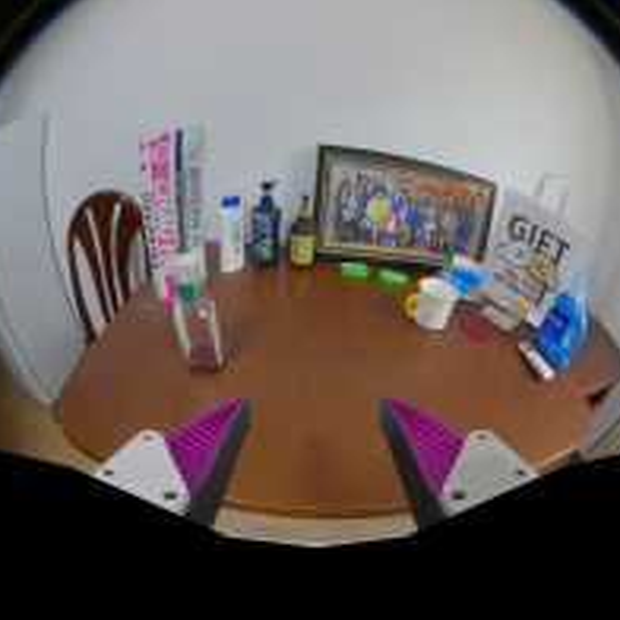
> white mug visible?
yes
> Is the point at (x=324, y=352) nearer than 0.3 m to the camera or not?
no
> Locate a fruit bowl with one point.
not found
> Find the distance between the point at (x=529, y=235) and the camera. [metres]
roughly 0.528 m
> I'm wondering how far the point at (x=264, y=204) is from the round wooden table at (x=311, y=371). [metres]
roughly 0.418 m
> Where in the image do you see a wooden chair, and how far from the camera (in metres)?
(x=105, y=254), 0.632 m
